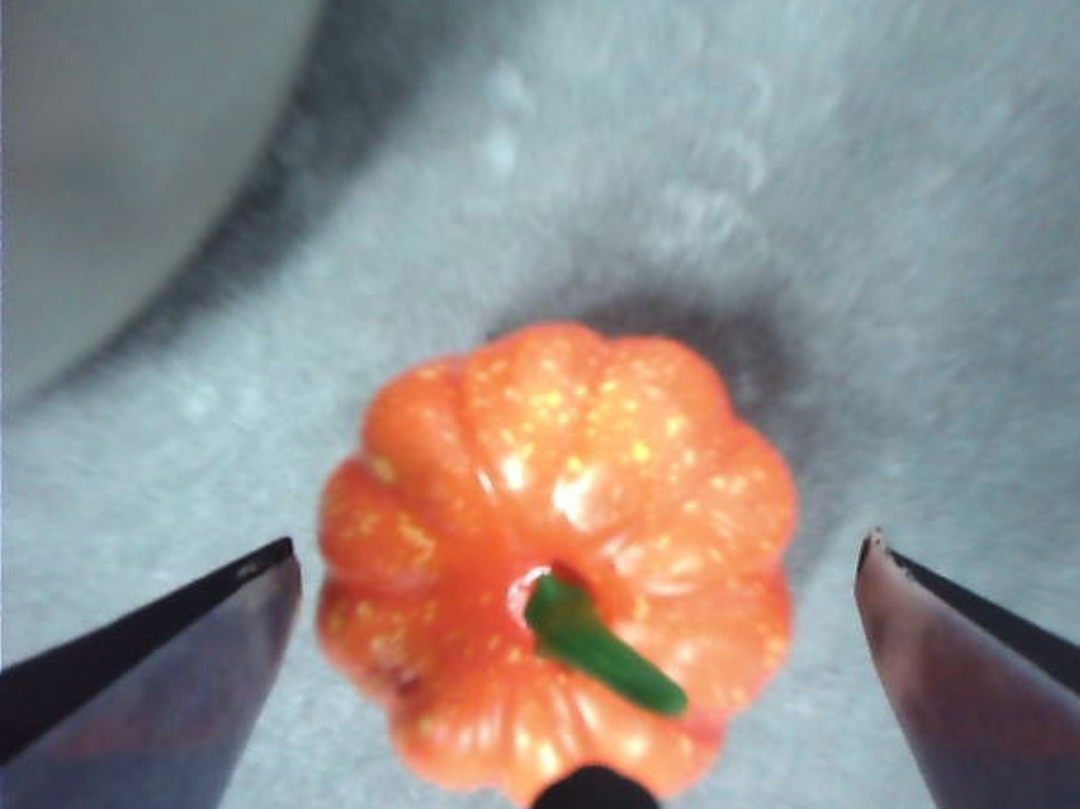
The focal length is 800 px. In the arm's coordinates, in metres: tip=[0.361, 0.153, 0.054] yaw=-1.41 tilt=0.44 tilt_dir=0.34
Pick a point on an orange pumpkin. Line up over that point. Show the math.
Orange pumpkin: pixel (557, 518)
Where the gripper would land: (581, 560)
Offset right in the image ≈ -0.002 m
Offset up in the image ≈ 0.008 m
Image right, in the arm's axes = (cos(yaw), sin(yaw)) = (cos(-1.41), sin(-1.41)) = (0.160, -0.987)
Image up, in the arm's axes = (-sin(yaw), cos(yaw)) = (0.987, 0.160)
Move = offset right × image right + offset up × image up = -0.002 × (0.160, -0.987) + 0.008 × (0.987, 0.160) = (0.008, 0.003) m
New position = tip + move = (0.361, 0.153) + (0.008, 0.003) = (0.369, 0.156) m
Distance to move = √(0.008² + 0.003²) = 0.009 m
Already lined up (within 0.02 m)? 0.009 < 0.02, so yes
